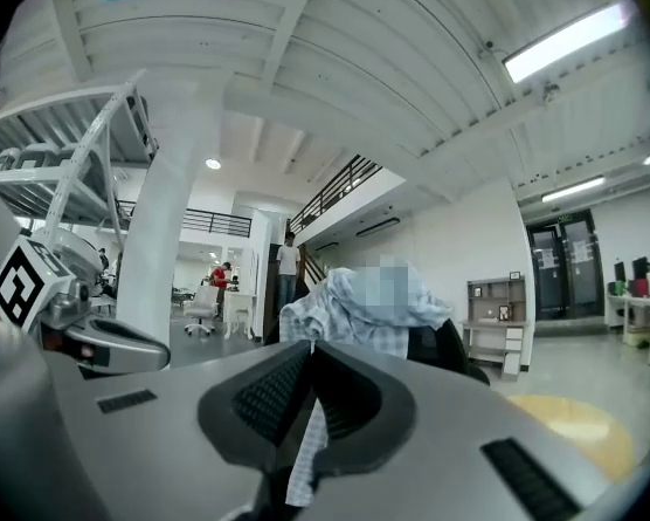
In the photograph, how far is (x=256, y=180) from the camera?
21.812ft

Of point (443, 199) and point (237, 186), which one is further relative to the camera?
point (237, 186)

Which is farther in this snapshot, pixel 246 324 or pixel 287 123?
pixel 246 324

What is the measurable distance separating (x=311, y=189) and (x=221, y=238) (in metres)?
4.515

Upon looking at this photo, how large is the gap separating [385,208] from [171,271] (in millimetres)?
3636

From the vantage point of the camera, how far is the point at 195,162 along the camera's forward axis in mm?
886

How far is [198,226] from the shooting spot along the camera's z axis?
5.628 meters

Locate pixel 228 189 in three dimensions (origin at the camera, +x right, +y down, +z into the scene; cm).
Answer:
(-384.5, -286.1, 616.9)

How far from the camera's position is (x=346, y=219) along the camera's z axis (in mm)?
3600

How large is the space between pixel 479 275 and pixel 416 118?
7.767 ft

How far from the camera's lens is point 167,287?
764 mm

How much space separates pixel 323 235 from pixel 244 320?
2.876 metres

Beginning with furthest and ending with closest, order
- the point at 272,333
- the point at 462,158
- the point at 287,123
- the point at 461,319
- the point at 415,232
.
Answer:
the point at 415,232, the point at 461,319, the point at 462,158, the point at 287,123, the point at 272,333

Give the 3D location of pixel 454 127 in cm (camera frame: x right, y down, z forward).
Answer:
(146.5, -147.2, 143.1)

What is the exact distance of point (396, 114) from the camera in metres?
1.424

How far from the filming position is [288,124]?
137.2 centimetres

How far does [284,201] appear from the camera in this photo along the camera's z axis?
24.037ft

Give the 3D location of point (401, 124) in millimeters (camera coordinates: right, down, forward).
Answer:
(849, -1465, 1549)

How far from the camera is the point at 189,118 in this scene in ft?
2.491

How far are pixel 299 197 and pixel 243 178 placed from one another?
8.370 feet

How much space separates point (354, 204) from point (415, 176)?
1.306 meters

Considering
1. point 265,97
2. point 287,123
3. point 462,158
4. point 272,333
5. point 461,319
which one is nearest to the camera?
point 272,333

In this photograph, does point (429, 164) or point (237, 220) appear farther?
point (237, 220)
